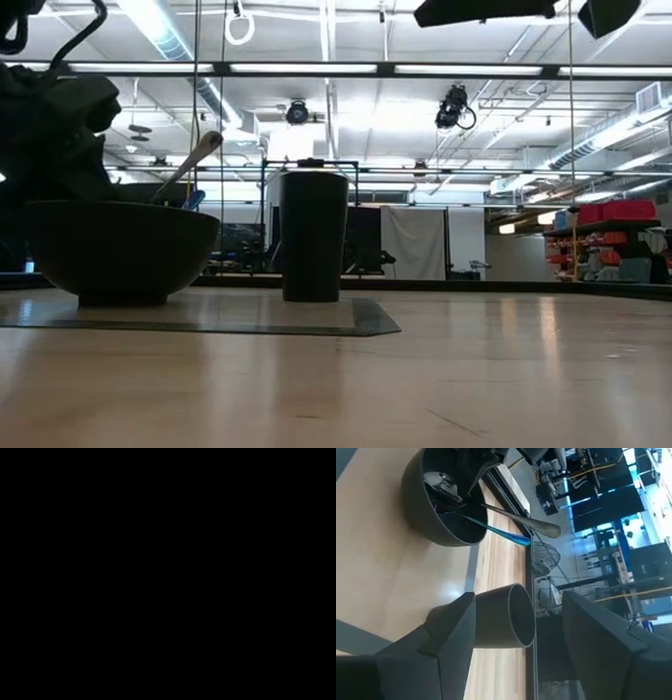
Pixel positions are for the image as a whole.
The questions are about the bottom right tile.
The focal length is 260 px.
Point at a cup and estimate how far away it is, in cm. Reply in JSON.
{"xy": [500, 619], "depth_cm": 28.2}
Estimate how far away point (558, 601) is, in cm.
336.1
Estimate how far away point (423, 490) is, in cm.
29.3
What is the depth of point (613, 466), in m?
4.444
